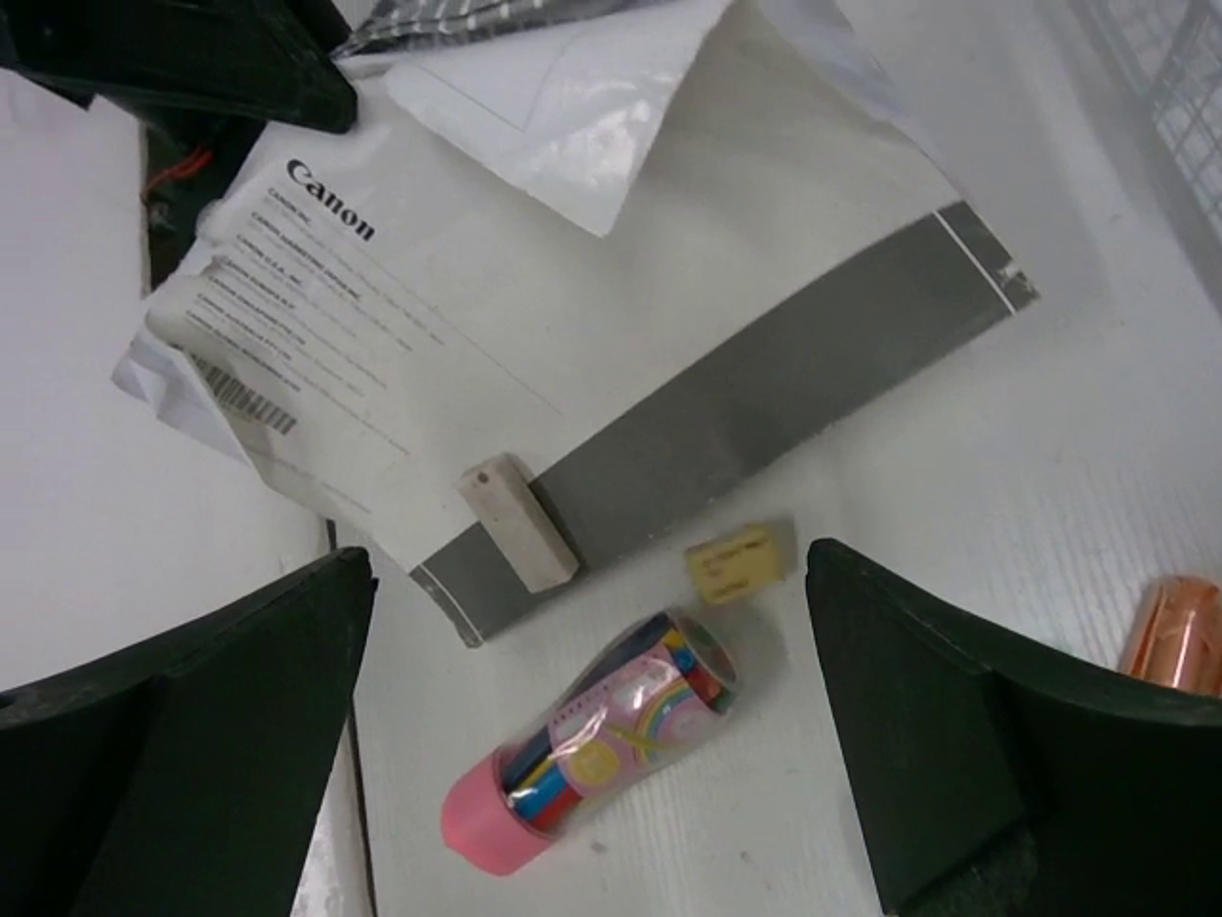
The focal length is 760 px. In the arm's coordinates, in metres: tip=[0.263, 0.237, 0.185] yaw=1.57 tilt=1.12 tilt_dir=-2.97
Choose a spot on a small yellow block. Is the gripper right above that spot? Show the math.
Small yellow block: pixel (728, 568)
Where the gripper would land: (742, 594)
Gap right in the image ≈ -0.004 m
Gap up in the image ≈ 0.010 m
Image right, in the arm's axes = (cos(yaw), sin(yaw)) = (cos(1.57), sin(1.57)) = (0.001, 1.000)
Image up, in the arm's axes = (-sin(yaw), cos(yaw)) = (-1.000, 0.001)
Move = gap right × image right + gap up × image up = -0.004 × (0.001, 1.000) + 0.010 × (-1.000, 0.001) = (-0.010, -0.004) m
New position = tip + move = (0.263, 0.237) + (-0.010, -0.004) = (0.253, 0.233) m
Distance to move = √((-0.010)² + (-0.004)²) = 0.011 m
Lined up (within 0.02 m)? 0.011 < 0.02, so yes
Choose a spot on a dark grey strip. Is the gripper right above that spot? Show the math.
Dark grey strip: pixel (718, 440)
Where the gripper would land: (742, 594)
Gap right in the image ≈ 0.002 m
Gap up in the image ≈ 0.052 m
Image right, in the arm's axes = (cos(yaw), sin(yaw)) = (cos(1.57), sin(1.57)) = (0.001, 1.000)
Image up, in the arm's axes = (-sin(yaw), cos(yaw)) = (-1.000, 0.001)
Move = gap right × image right + gap up × image up = 0.002 × (0.001, 1.000) + 0.052 × (-1.000, 0.001) = (-0.052, 0.002) m
New position = tip + move = (0.263, 0.237) + (-0.052, 0.002) = (0.211, 0.239) m
Distance to move = √((-0.052)² + 0.002²) = 0.052 m
Lined up (within 0.02 m)? 0.052 ≥ 0.02, so no
